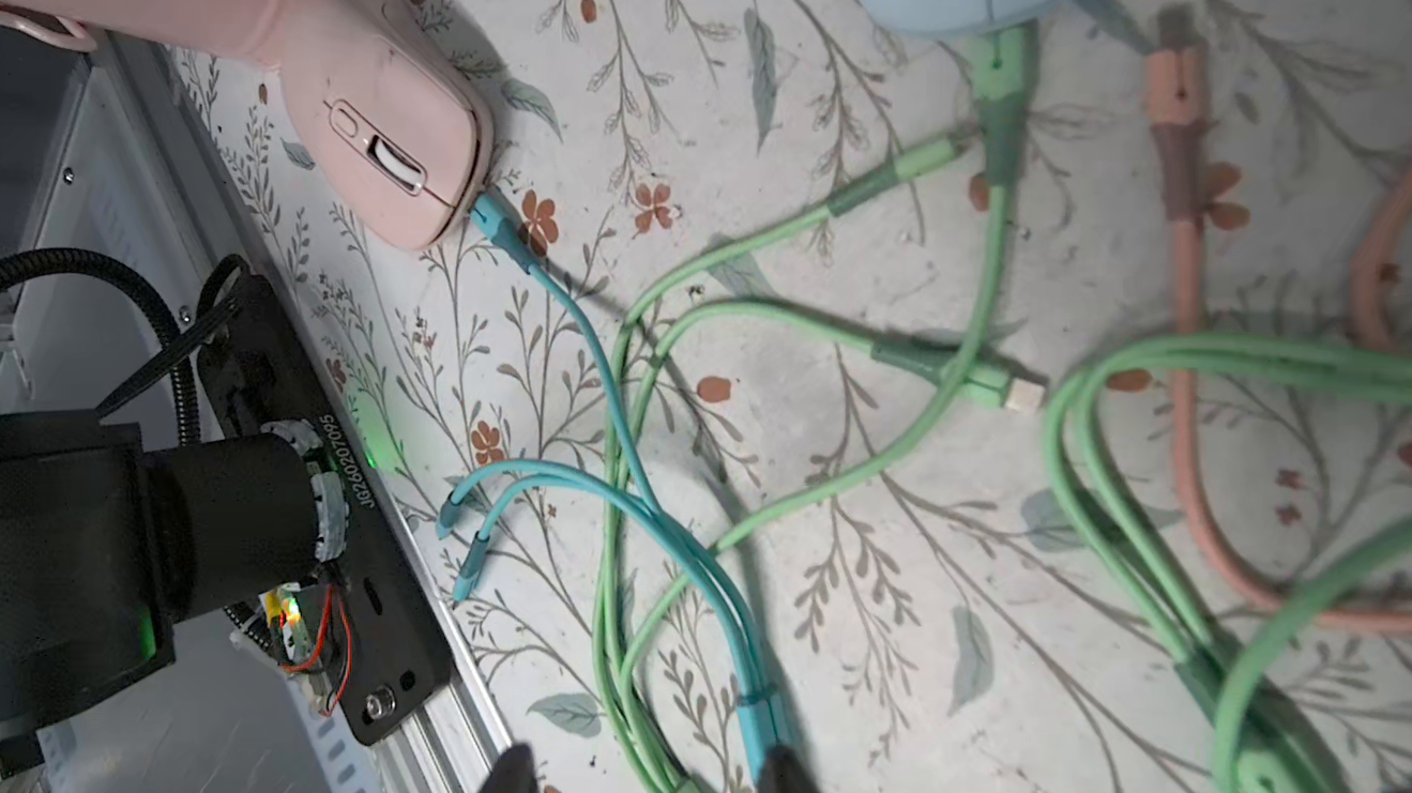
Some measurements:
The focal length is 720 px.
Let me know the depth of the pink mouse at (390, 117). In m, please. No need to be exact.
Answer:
0.23 metres.
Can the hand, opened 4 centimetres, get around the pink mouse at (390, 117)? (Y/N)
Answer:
N.
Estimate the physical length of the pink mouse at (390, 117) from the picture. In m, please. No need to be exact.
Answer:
I'd guess 0.09 metres.
